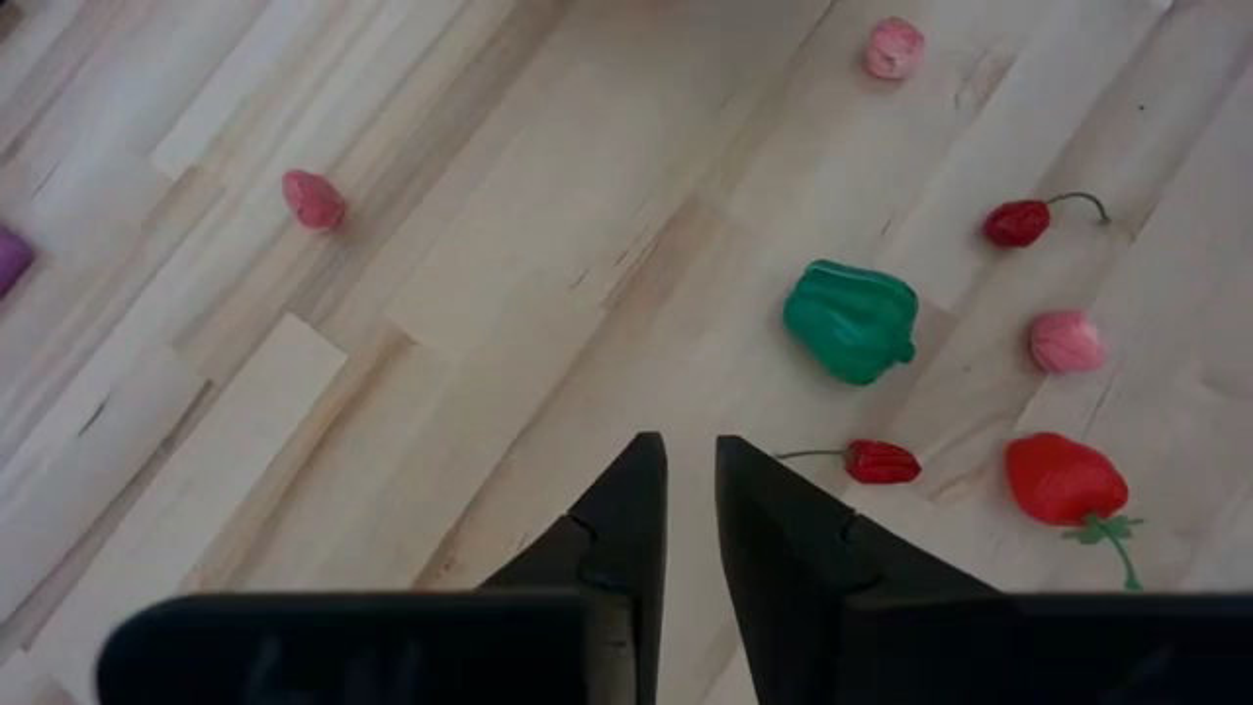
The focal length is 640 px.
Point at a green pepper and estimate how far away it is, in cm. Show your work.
Position in the image: (850, 312)
Endpoints: (786, 310), (908, 337)
Apparent size = √((908 − 786)² + (337 − 310)²) = 125 px
Real size ≈ 5.1 cm
Distance from the camera = focal length × real size / apparent size = 640 × 5.1 / 125 = 26.1 cm
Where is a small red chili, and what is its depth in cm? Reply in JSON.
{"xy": [1015, 224], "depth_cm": 28.6}
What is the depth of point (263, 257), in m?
0.323
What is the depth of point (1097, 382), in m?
0.292
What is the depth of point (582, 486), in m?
0.298
